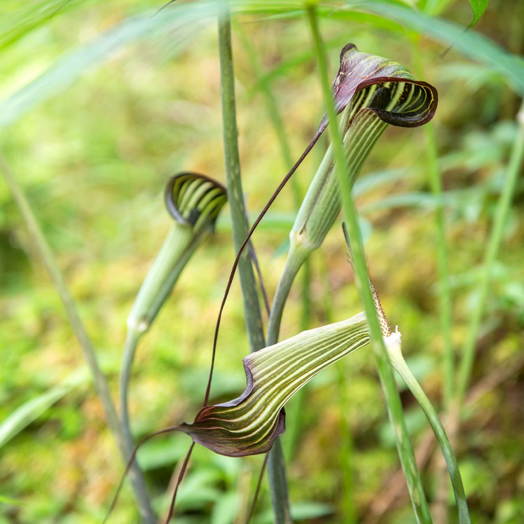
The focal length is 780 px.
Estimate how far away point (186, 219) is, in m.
0.450
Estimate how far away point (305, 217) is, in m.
0.378
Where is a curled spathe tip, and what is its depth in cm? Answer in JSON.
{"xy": [194, 198], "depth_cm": 45.5}
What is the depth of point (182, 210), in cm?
45.6
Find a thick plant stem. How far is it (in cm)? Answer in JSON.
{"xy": [237, 238], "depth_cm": 41.2}
